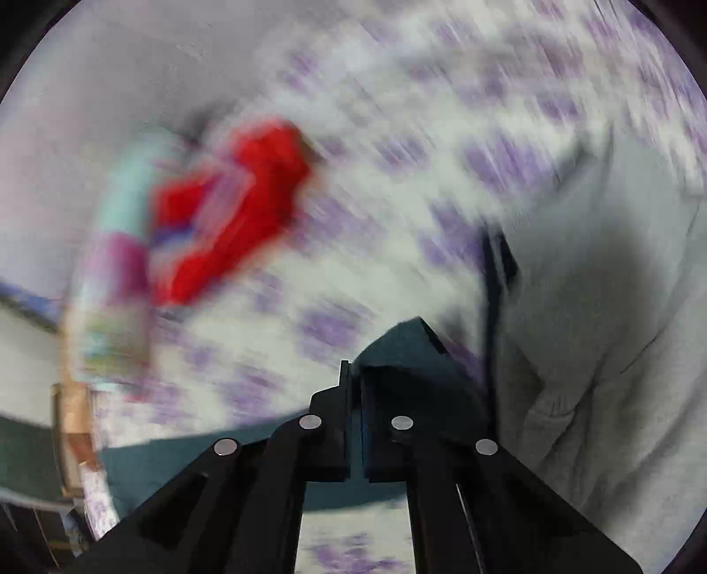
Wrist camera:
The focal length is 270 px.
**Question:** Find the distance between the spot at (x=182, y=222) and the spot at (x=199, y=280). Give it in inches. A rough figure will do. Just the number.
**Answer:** 3

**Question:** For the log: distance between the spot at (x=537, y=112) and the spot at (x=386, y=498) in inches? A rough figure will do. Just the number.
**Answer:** 12

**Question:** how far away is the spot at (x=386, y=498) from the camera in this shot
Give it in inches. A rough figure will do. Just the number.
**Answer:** 5

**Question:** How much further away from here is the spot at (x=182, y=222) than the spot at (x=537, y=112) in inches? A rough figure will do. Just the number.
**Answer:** 5

